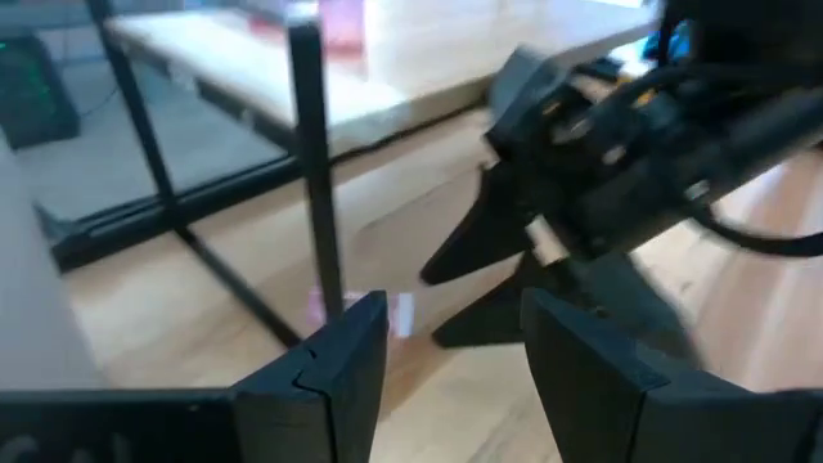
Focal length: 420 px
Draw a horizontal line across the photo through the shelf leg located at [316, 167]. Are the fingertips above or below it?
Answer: Below
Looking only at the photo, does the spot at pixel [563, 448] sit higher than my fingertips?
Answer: No
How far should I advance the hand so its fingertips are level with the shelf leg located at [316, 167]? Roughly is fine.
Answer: Around 3 centimetres
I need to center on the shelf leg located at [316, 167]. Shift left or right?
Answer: Left
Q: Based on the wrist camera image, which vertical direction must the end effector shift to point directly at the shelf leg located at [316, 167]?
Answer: Up
